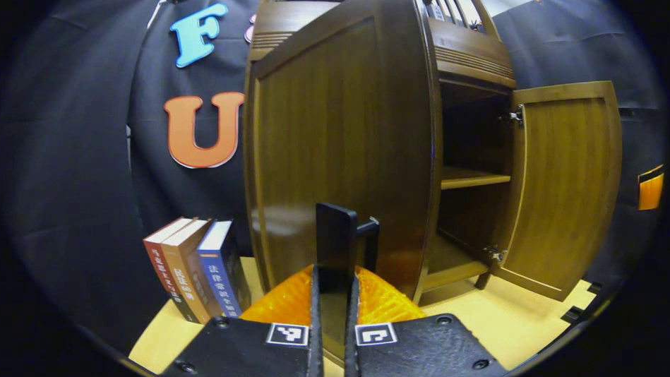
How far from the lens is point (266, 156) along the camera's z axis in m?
0.277

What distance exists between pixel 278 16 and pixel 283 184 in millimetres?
301

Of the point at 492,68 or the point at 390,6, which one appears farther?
the point at 492,68

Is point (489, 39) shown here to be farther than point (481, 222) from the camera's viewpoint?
No

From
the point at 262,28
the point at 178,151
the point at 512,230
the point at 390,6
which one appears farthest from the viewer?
the point at 178,151

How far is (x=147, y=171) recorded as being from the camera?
2.036 feet

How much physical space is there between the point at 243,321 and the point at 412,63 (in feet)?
0.591

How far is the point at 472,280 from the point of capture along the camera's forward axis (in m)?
0.525

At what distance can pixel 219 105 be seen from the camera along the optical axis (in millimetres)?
644

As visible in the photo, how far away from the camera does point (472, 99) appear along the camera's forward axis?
1.381 feet

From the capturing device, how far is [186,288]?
31.1 cm

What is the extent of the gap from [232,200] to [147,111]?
1.667 feet

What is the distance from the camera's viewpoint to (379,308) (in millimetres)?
92

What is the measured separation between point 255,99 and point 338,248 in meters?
0.258

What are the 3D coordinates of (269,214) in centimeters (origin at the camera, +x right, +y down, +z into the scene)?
(-8.9, 4.2, 29.8)

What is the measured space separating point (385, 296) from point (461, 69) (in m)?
0.410

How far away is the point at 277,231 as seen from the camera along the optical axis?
0.931 ft

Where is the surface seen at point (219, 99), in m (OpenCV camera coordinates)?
(-0.394, -0.334, 0.639)

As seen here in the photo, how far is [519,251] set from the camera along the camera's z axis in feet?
1.187

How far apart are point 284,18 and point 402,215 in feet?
1.185

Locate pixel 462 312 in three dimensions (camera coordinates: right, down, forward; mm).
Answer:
(307, 356, 410)

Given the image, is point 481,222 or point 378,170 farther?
point 481,222

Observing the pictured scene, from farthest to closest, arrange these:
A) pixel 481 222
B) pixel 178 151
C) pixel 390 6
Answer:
pixel 178 151 → pixel 481 222 → pixel 390 6
